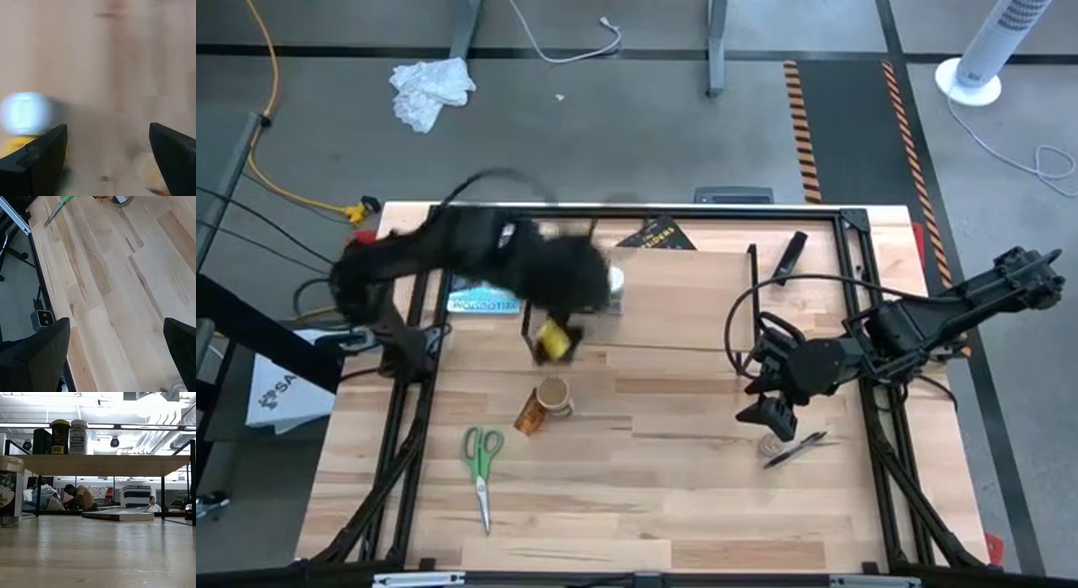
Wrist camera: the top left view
Operator: Is the white lid seen at 24,113 inside 0.3 m of the manipulator's finger tips? Write 1 for yes and 0 for no.
Robot: 1
